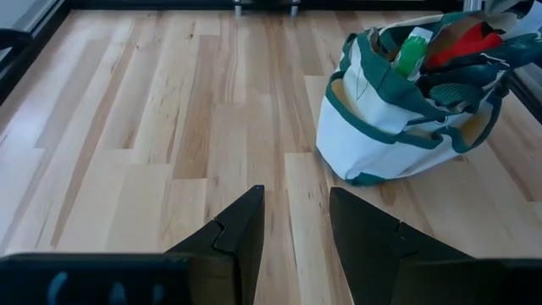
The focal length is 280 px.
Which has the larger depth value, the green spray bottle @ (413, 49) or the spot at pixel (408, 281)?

The green spray bottle @ (413, 49) is further.

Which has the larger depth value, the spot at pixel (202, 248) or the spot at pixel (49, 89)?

The spot at pixel (49, 89) is further.

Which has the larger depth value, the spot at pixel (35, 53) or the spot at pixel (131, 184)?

The spot at pixel (35, 53) is further.

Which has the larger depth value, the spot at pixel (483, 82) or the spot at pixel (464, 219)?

The spot at pixel (464, 219) is further.

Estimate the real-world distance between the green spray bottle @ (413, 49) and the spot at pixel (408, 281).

roughly 188 millimetres

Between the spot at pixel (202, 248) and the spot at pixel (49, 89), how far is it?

Roughly 452 millimetres in a straight line.

